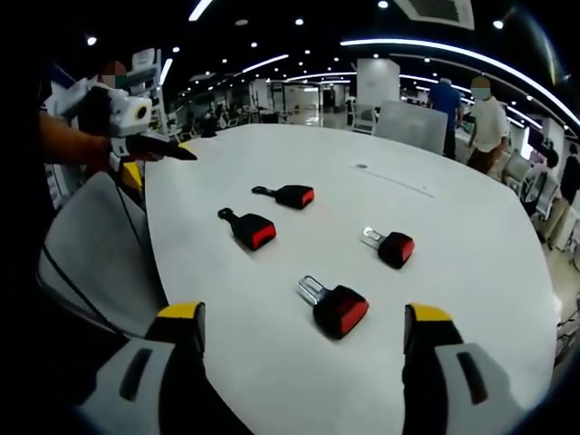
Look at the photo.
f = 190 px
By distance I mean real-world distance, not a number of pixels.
Q: distance between the spot at pixel (302, 60) and the spot at pixel (375, 291)? Reply in plain English.
Answer: About 689.5 centimetres, straight-line.
Which would the camera see as farther away: the spot at pixel (419, 317) or the spot at pixel (302, 60)? Reply in plain English.
Answer: the spot at pixel (302, 60)
Can you tell me which is farther away, the spot at pixel (339, 119) or the spot at pixel (375, 291)? Reply in plain English.
Answer: The spot at pixel (339, 119), by depth.
Compare the depth of the spot at pixel (249, 323) and the spot at pixel (286, 113); which is closer to the camera? Reply in plain English.
Answer: The spot at pixel (249, 323) is closer to the camera.
Looking at this photo, what's the depth of the spot at pixel (295, 330)? Reply in plain English.
Answer: Somewhere near 18.9 centimetres.
The spot at pixel (419, 317) to the spot at pixel (249, 323), how far? Reply in plain English.
Answer: Around 17.9 centimetres.
Distance between the spot at pixel (339, 119) and the spot at pixel (286, 113) please
Reply in plain English.
Answer: That's roughly 172.9 centimetres.
